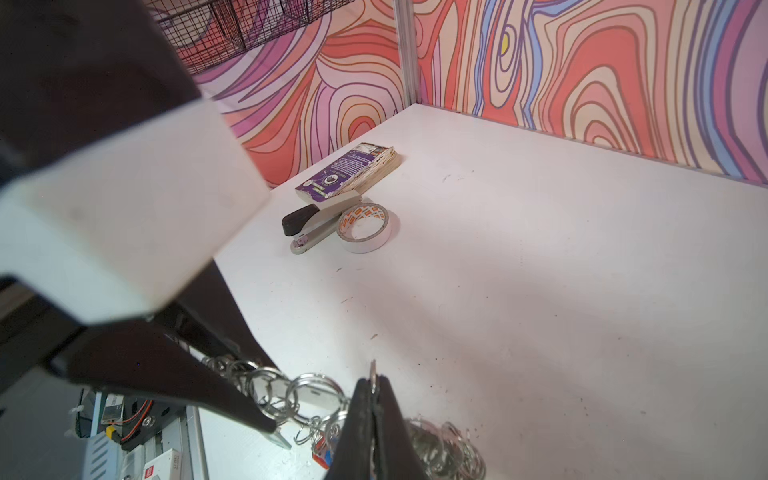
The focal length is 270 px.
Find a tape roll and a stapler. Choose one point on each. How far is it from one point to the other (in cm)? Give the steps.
Tape roll: pixel (364, 229), depth ~ 45.2 cm
Stapler: pixel (310, 224), depth ~ 45.2 cm
Gap in the image plane ~ 9.0 cm
Depth gap = 45.2 - 45.2 = 0.0 cm
Distance = sqrt(gap in the image plane**2 + depth gap**2) = sqrt(9.0**2 + 0.0**2) = 9.0 cm
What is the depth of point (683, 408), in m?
0.23
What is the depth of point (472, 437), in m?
0.24
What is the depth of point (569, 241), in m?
0.36
